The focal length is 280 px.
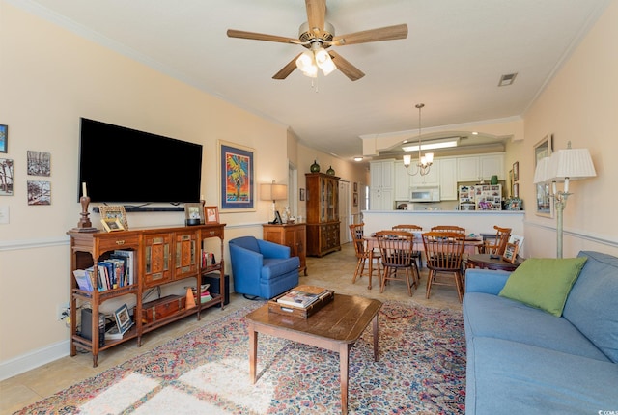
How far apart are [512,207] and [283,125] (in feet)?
14.2

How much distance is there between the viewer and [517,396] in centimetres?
111

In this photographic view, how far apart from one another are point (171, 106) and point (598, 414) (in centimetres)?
391

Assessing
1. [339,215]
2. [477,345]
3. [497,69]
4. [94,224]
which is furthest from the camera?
[339,215]

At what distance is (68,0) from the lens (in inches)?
82.4

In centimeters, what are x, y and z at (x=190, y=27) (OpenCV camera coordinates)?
(-102, -155, 240)

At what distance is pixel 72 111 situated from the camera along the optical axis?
238 cm

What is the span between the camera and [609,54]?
6.82ft

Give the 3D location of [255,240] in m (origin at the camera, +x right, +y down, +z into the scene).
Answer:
(-0.79, 0.49, 4.15)

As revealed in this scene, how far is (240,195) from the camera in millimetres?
4234

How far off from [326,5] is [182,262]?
261cm

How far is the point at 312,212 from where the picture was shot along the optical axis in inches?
267

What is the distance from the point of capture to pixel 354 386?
186cm

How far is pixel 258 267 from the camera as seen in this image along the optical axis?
3.52m

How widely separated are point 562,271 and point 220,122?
389cm

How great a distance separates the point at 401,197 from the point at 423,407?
636 centimetres

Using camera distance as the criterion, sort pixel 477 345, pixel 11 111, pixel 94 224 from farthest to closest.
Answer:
pixel 94 224, pixel 11 111, pixel 477 345

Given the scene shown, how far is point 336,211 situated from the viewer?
7883 millimetres

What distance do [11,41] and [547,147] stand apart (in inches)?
213

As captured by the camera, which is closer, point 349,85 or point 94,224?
point 94,224

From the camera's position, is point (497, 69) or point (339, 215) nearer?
point (497, 69)

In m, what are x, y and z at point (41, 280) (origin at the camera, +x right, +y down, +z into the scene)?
(-2.11, 0.57, 2.20)

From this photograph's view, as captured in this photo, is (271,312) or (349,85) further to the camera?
(349,85)
